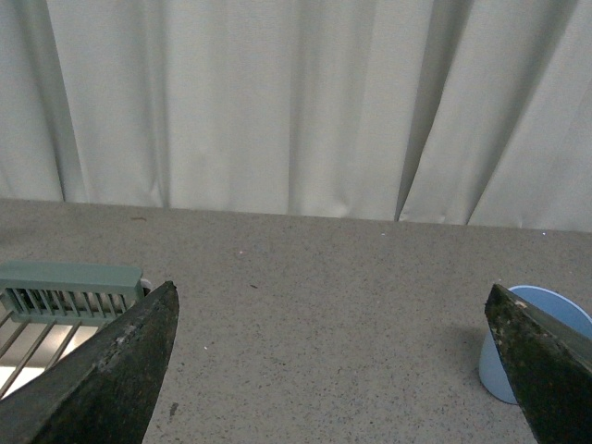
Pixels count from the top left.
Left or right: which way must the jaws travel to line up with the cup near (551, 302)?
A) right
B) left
A)
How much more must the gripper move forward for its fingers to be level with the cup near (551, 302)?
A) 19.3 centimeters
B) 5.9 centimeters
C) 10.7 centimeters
A)
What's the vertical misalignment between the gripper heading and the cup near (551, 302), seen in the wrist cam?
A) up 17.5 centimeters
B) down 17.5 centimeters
B)
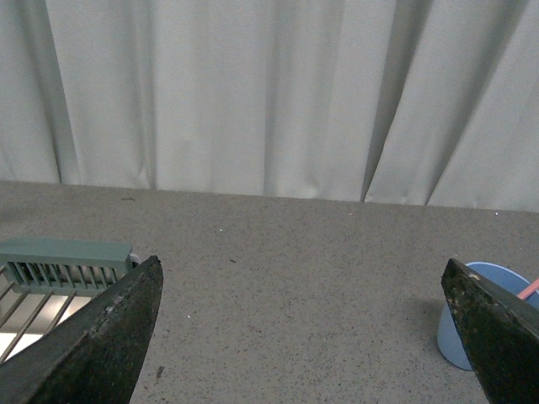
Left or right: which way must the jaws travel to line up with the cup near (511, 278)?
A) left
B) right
B)
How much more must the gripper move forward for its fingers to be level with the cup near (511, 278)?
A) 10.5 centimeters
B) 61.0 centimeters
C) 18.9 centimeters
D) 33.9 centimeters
C)
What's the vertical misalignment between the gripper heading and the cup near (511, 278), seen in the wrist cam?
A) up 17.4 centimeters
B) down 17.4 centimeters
B)
